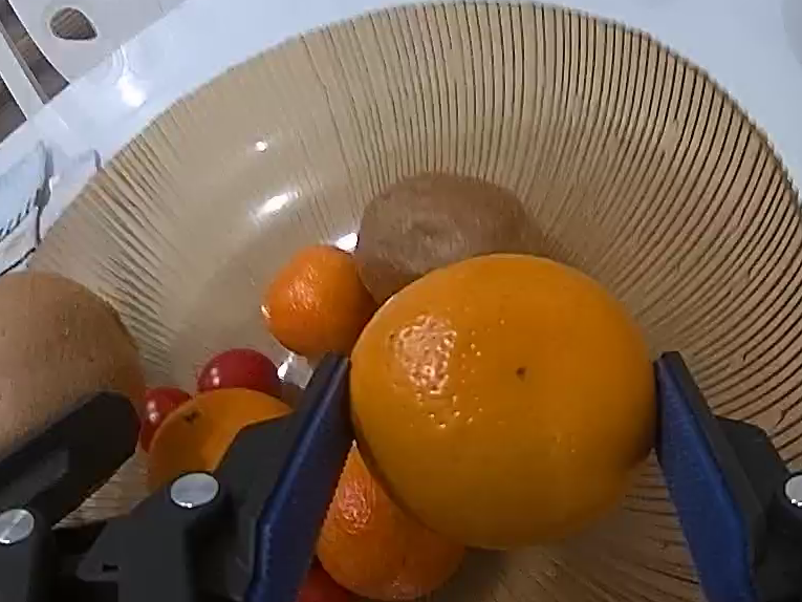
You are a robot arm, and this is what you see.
If the arm must stay on the far side of the orange at x=500, y=381 from the kiwi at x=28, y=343, which side of the orange at x=500, y=381 should it be on, left or right?
a: right
b: left
a: right
Suppose the robot spins its wrist half a turn around the camera's viewing axis. Would the kiwi then appear right or left of the orange at x=500, y=381?
a: right
b: left
a: right
